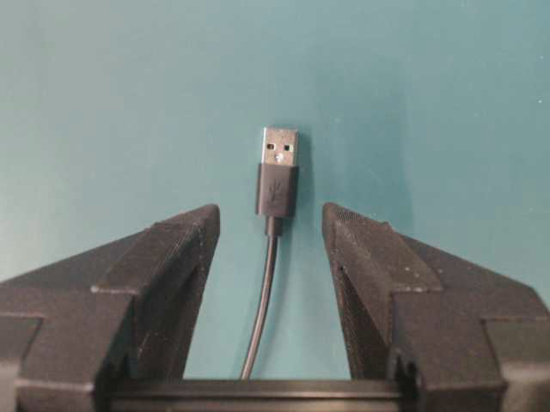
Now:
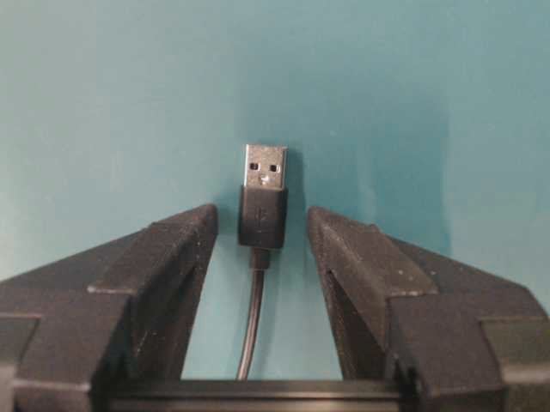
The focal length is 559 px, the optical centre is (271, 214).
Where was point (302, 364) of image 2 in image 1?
[318, 326]
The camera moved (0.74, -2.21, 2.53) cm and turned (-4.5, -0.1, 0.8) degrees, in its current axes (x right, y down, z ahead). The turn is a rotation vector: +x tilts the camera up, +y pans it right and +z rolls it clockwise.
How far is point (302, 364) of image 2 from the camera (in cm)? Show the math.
Match in image 1: (318, 326)
Lens distortion: small
Corrected for the turn = (318, 326) rotated by (4.5, 0.1, -0.8) degrees = (320, 280)
Shift in y = 280 - 364 = -84 px
Pixels from centre = 280 - 214 = 66 px
Depth = (focal length * move down - pixels from centre * move ahead) / shift = (559 * (-2.21) - 66 * 2.53) / (-84) = (-1235.39 - 166.98) / (-84) = -1402.37 / (-84) = 16.7 cm
